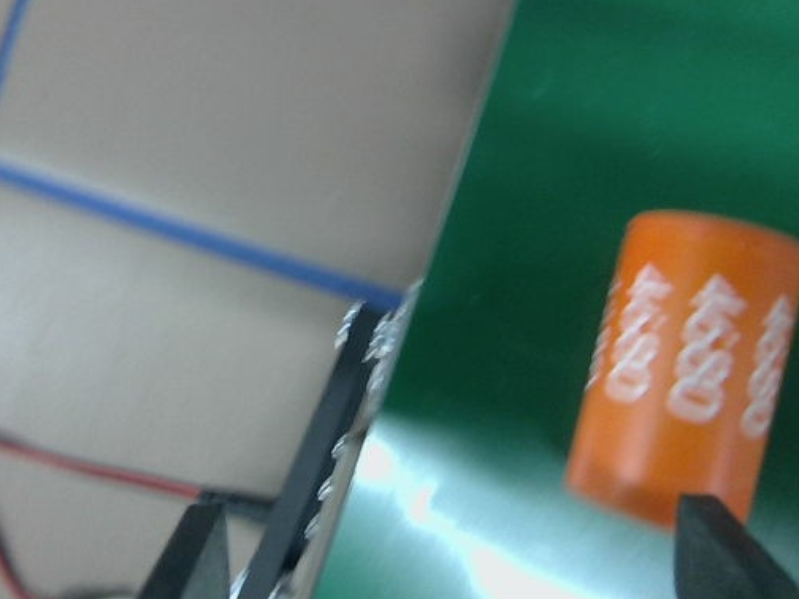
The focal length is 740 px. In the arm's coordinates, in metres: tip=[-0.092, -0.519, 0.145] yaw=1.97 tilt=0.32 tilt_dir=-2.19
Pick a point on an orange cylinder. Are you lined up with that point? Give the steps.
Orange cylinder: at (703, 306)
Going straight down, the gripper lands at: (470, 472)
Gap right in the image ≈ 0.064 m
Gap up in the image ≈ 0.046 m
Image right, in the arm's axes = (cos(yaw), sin(yaw)) = (cos(1.97), sin(1.97)) = (-0.389, 0.921)
Image up, in the arm's axes = (-sin(yaw), cos(yaw)) = (-0.921, -0.389)
Move = gap right × image right + gap up × image up = 0.064 × (-0.389, 0.921) + 0.046 × (-0.921, -0.389) = (-0.067, 0.041) m
Goal = tip + move = (-0.092, -0.519) + (-0.067, 0.041) = (-0.159, -0.478) m
Length of the move = √((-0.067)² + 0.041²) = 0.079 m
Lined up (within 0.02 m)? 0.079 ≥ 0.02, so no
